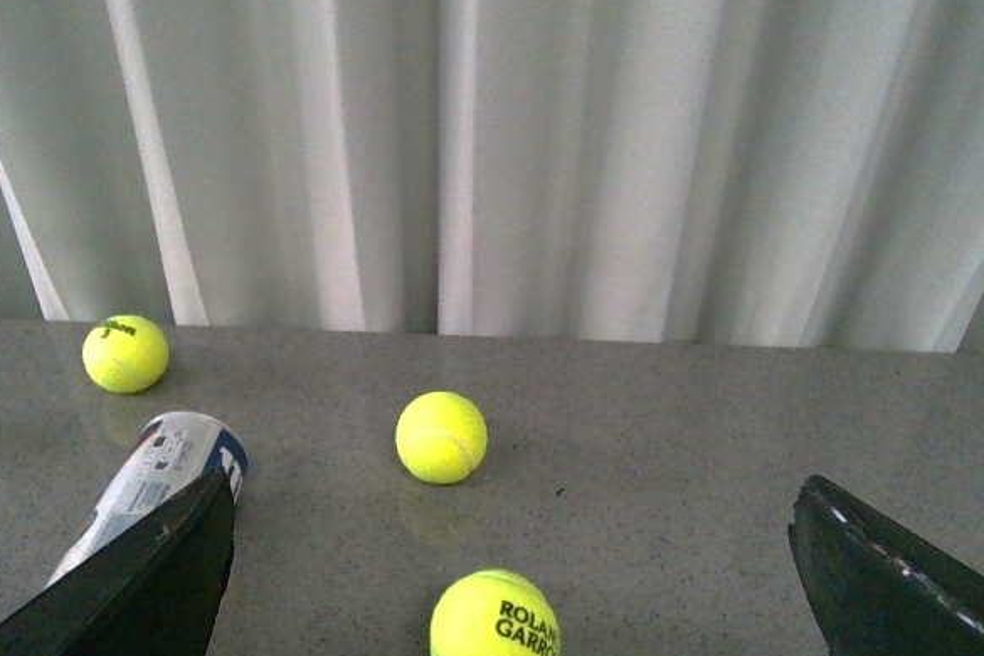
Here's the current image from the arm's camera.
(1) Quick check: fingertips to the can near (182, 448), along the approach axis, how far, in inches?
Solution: 9.9 in.
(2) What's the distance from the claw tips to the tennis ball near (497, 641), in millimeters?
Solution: My estimate: 262 mm.
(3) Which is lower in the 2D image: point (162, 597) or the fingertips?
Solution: In the 2D image, point (162, 597) appears lower than the fingertips.
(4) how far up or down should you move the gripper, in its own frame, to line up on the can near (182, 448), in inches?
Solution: In the gripper's frame, the vertical correction needed to align with the can near (182, 448) is 7.8 in down.
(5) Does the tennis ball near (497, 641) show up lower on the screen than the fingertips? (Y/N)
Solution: Y.
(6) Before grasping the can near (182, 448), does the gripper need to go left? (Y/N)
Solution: Y
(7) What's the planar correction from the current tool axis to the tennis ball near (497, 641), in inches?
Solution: Go 0.6 in to the right and 8.8 in down.
